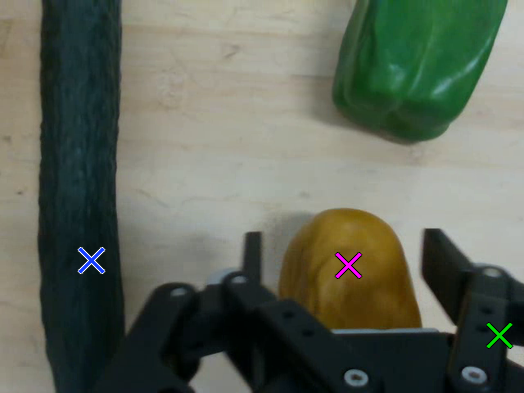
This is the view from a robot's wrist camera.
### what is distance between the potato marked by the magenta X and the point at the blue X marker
They're about 11.7 centimeters apart.

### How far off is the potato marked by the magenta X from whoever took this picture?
Somewhere near 17.2 centimeters.

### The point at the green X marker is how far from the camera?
10.7 centimeters.

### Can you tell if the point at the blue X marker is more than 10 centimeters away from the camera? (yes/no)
yes

